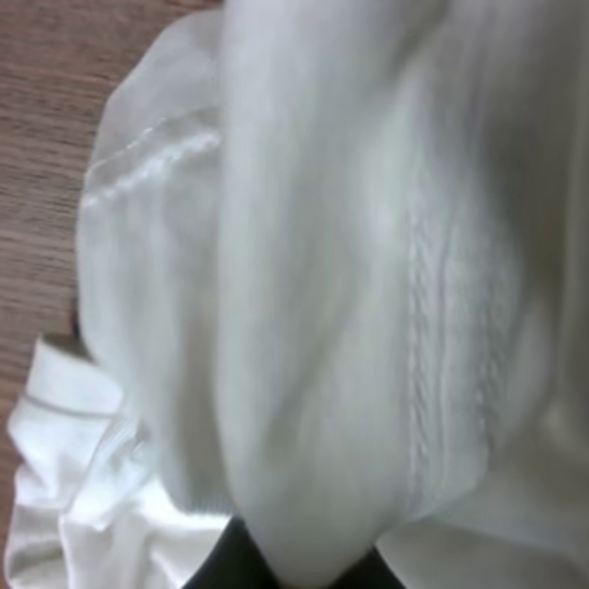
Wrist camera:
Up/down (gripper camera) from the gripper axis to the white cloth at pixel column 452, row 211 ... up
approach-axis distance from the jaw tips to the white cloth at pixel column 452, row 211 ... 2.1 centimetres
